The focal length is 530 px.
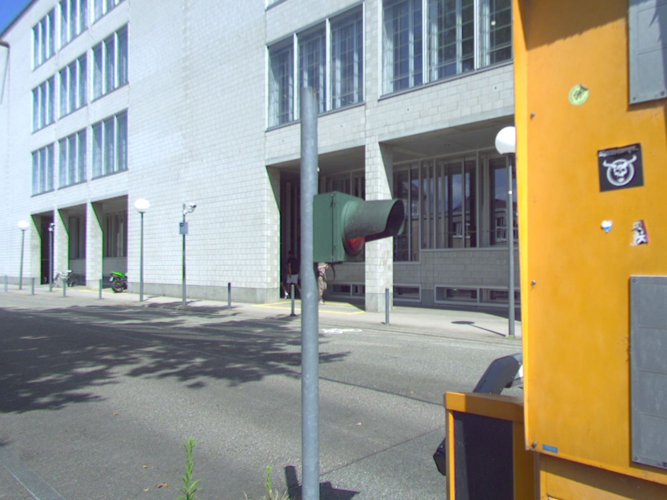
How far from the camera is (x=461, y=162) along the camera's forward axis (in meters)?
19.3

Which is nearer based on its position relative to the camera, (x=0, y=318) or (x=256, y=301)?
(x=0, y=318)

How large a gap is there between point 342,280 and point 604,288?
15.5 meters

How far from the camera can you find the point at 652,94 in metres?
1.17

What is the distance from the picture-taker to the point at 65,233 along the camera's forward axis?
1386 inches

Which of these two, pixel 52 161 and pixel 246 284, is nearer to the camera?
pixel 246 284

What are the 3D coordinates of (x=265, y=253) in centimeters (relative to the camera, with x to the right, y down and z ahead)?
(-231, 13, 1899)

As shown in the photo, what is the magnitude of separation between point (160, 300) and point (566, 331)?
627 inches

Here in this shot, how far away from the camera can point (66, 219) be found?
116 feet

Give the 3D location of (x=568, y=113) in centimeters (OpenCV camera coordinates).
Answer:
(57, -32, 124)

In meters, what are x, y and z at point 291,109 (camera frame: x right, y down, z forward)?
(-0.17, -0.56, 2.23)

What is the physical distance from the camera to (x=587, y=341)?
9.03m

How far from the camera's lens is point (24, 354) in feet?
28.6

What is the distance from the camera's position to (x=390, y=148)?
1542cm

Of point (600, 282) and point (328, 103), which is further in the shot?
point (600, 282)

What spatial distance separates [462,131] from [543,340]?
6.59m

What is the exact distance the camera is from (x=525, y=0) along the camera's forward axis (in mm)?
1056

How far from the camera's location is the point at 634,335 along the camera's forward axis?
9.49m

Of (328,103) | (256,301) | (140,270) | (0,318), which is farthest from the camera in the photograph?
(140,270)

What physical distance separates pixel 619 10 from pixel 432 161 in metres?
16.9

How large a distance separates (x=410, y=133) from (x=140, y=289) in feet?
55.4

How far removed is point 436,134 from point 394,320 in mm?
5074

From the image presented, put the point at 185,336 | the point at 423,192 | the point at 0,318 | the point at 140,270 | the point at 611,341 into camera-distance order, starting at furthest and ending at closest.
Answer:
1. the point at 140,270
2. the point at 423,192
3. the point at 0,318
4. the point at 185,336
5. the point at 611,341
